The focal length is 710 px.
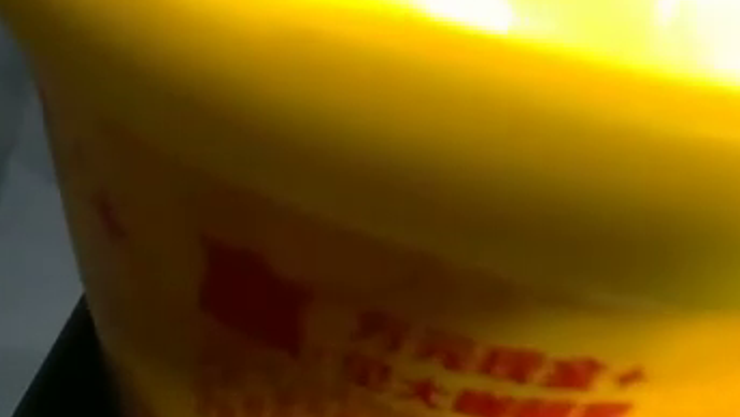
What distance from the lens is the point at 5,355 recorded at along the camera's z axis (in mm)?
219

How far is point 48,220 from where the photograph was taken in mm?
261

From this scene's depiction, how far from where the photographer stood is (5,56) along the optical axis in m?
0.321

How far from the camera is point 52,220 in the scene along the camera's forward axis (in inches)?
10.30
